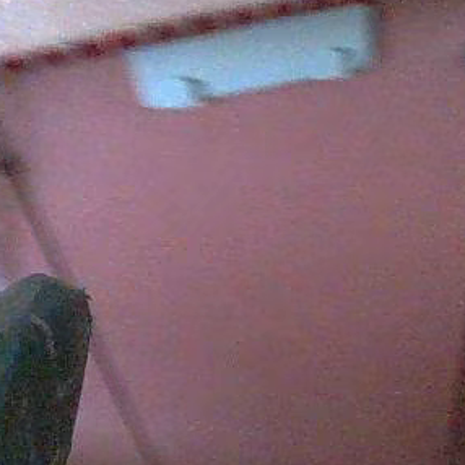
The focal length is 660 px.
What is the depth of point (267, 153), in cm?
47.0
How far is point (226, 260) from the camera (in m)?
0.540
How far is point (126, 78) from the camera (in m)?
0.407
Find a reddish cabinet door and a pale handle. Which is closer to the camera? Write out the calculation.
Reddish cabinet door: at (257, 280), depth ≈ 56.2 cm
Pale handle: at (247, 57), depth ≈ 40.4 cm
Depths: 40.4 < 56.2
Answer: pale handle
